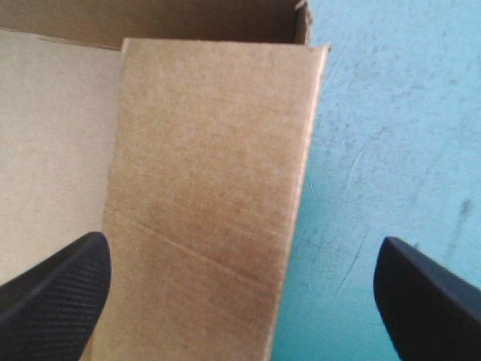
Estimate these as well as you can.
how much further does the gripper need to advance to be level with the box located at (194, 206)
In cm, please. Roughly 2.6 cm.
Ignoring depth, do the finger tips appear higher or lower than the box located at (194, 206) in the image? Lower.
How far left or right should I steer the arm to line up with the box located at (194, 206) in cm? Left: 1.9 cm.
